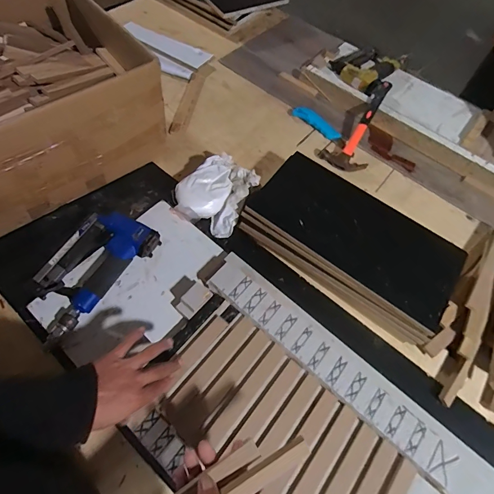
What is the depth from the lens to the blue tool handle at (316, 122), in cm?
86.4
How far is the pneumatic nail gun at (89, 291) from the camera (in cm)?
58.8
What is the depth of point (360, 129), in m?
0.815
